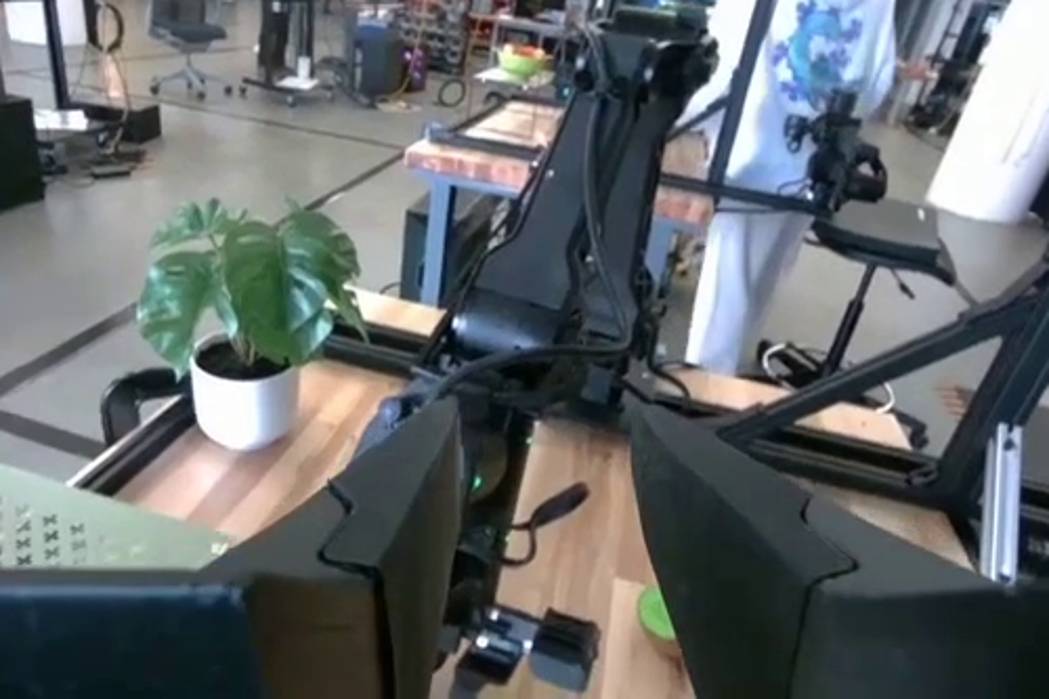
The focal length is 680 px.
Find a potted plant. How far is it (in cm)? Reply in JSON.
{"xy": [259, 271], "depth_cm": 50.6}
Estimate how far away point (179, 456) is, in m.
0.603
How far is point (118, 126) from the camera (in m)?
4.035
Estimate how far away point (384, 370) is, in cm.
77.0
